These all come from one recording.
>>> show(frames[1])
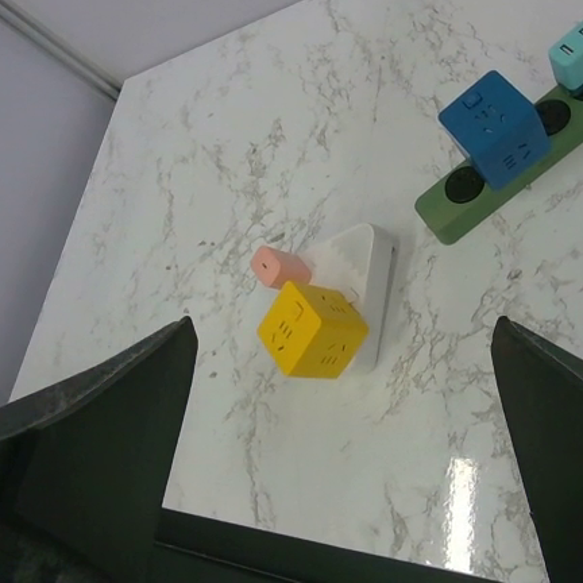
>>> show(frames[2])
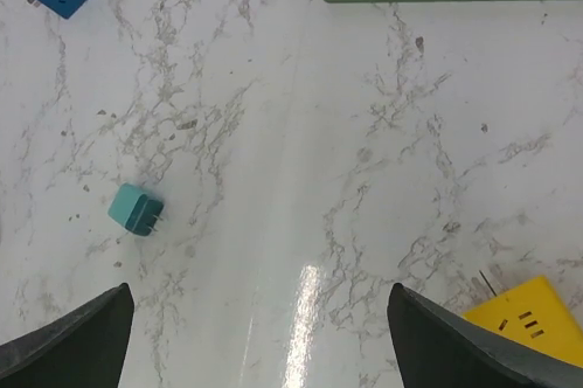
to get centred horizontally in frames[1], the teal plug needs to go left.
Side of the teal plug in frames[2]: left.
